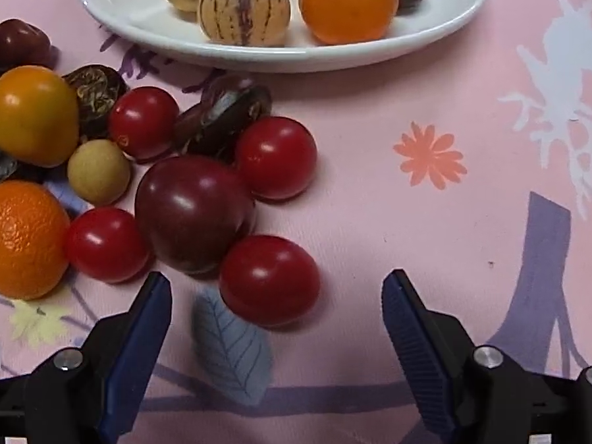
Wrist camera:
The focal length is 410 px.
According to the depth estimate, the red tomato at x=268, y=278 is 12 cm from the camera.
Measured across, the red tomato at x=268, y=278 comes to 3 cm.
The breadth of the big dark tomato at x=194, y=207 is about 4 cm.
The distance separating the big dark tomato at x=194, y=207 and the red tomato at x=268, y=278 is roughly 3 cm.
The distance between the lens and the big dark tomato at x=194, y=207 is 12 cm.
